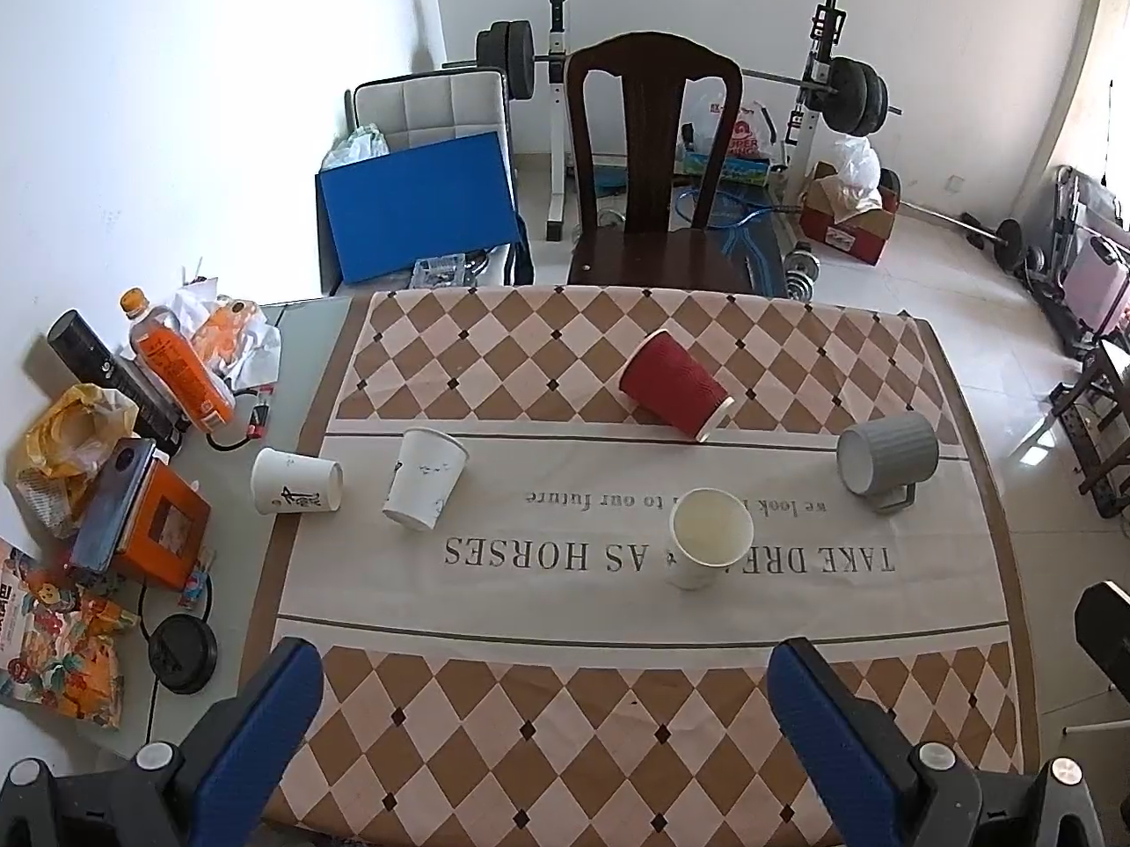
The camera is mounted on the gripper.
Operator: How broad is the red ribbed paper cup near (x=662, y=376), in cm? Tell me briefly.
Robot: Best guess: 7 centimetres.
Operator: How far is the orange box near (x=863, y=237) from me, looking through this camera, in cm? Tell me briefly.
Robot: I'd estimate 179 centimetres.
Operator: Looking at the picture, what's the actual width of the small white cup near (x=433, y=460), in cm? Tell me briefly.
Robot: It's about 6 centimetres across.
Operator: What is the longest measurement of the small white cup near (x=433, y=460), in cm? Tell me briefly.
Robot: Probably 10 centimetres.
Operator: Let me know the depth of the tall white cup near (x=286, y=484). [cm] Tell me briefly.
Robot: That's 52 centimetres.
